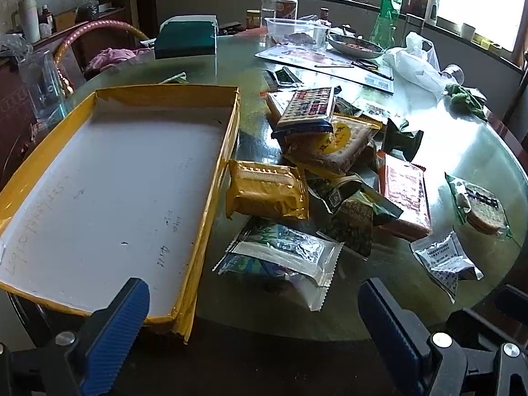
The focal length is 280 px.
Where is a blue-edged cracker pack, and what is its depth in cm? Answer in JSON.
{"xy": [308, 111], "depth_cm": 29.9}
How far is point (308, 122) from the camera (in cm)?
28.4
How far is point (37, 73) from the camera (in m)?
0.379
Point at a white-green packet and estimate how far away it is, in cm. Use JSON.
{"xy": [283, 256], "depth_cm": 20.3}
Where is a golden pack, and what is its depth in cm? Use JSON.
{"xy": [267, 190], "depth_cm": 23.5}
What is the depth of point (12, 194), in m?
0.208
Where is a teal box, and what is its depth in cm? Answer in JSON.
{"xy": [185, 38], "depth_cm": 53.1}
